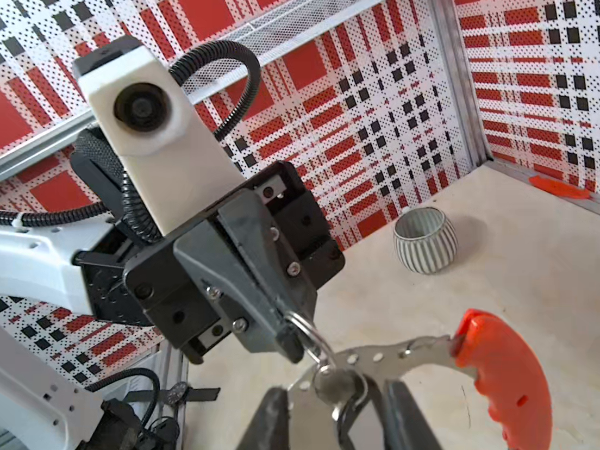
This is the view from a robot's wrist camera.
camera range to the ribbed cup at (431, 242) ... 57 centimeters.
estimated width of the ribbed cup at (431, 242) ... 10 centimeters.
